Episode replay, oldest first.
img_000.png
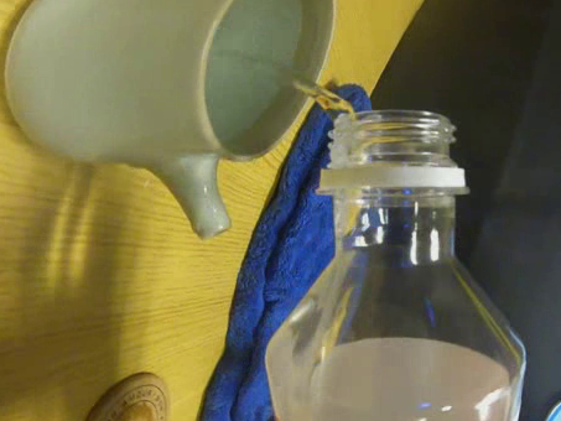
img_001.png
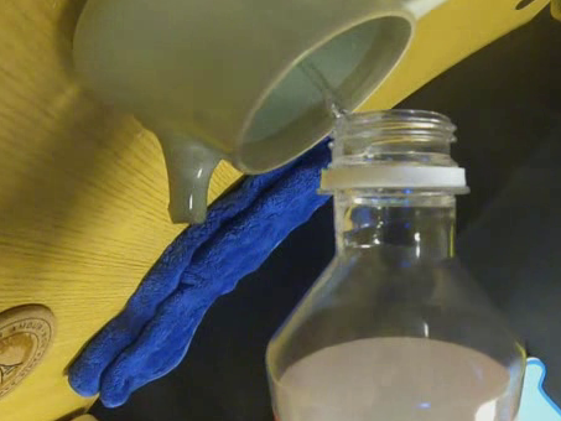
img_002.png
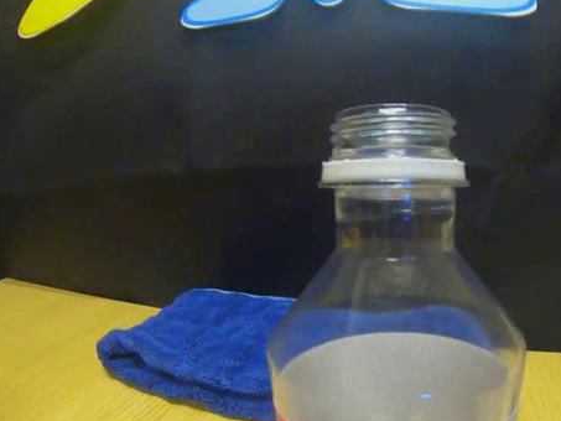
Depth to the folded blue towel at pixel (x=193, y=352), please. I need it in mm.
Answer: About 283 mm
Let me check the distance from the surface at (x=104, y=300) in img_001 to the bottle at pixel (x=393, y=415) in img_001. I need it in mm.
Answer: About 289 mm
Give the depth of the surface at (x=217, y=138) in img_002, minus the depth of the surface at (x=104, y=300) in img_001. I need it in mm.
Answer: 95 mm
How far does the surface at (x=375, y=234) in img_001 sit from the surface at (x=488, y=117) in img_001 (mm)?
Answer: About 483 mm
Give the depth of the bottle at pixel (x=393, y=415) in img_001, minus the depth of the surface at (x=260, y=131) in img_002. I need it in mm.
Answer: -313 mm
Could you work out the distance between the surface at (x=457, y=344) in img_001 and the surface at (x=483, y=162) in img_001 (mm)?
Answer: About 449 mm
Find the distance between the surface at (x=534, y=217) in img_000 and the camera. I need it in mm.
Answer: About 363 mm
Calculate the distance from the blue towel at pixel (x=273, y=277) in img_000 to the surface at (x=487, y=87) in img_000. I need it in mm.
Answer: About 354 mm
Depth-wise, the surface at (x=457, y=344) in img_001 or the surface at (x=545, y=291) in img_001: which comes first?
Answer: The surface at (x=457, y=344) in img_001
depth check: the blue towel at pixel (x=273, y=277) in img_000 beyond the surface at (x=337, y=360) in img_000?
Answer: Yes
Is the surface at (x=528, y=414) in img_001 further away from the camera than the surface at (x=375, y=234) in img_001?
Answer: Yes
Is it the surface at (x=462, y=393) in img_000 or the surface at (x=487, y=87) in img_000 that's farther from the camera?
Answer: The surface at (x=487, y=87) in img_000
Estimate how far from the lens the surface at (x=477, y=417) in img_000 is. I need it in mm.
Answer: About 55 mm
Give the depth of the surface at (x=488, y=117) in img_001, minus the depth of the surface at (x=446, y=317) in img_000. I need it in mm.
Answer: 396 mm
